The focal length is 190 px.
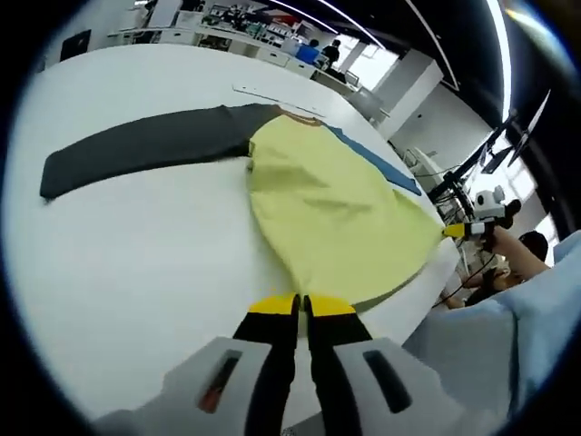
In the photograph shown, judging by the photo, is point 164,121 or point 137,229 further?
point 164,121

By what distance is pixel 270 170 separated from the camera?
0.220 metres

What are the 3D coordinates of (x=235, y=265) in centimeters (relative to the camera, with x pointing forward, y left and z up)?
(15.2, 5.5, -4.5)

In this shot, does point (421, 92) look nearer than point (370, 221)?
No

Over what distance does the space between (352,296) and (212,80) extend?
20.47 inches

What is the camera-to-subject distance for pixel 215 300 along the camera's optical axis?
12.6 centimetres

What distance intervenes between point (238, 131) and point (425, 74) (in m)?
4.633

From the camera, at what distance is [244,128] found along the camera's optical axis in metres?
0.271

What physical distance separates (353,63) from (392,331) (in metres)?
6.477

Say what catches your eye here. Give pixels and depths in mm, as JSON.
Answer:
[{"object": "yellow garment", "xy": [331, 213], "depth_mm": 240}]

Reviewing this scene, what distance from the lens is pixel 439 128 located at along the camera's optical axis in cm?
344.5

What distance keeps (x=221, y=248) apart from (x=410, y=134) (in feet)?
17.488

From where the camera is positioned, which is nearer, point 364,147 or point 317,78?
point 364,147

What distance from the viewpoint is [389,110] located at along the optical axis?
134.86 inches

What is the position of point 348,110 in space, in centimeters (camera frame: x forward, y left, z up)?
(79.8, -22.9, 48.9)

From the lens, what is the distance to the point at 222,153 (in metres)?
0.221

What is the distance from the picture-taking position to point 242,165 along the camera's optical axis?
22.8cm

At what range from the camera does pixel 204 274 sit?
0.133 m
